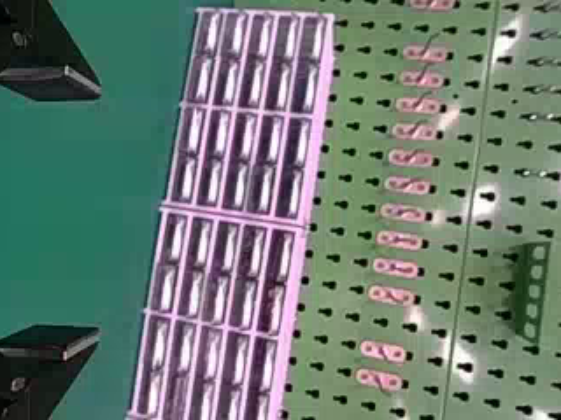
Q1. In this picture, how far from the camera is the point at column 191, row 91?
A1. Approximately 60.1 cm

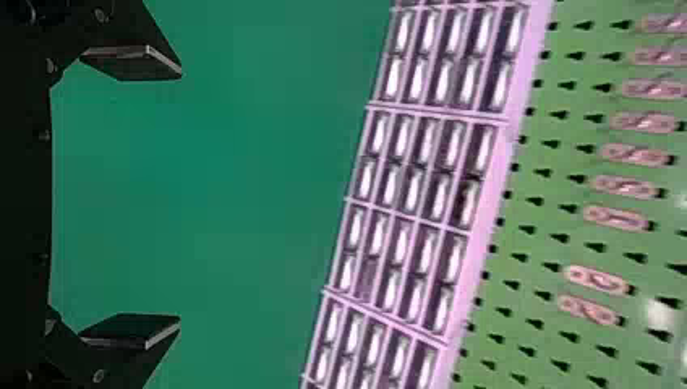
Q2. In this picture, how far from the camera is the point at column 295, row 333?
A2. Approximately 60.3 cm

